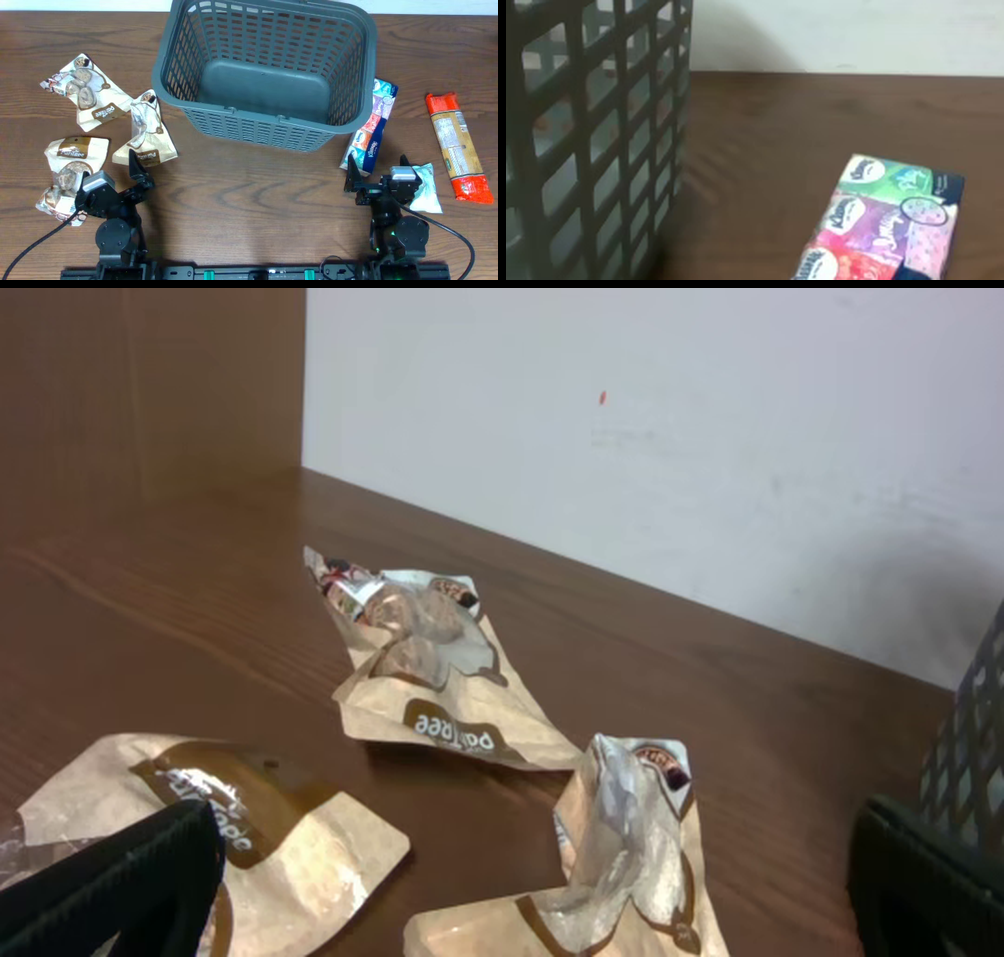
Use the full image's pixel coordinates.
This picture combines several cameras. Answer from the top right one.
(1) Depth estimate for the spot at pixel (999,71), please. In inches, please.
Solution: Approximately 24.8 in.
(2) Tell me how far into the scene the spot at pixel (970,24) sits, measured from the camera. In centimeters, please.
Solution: Approximately 60.4 cm.
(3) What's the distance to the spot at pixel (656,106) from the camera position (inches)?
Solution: Approximately 10.9 in.
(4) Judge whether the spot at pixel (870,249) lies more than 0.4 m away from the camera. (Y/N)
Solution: N.
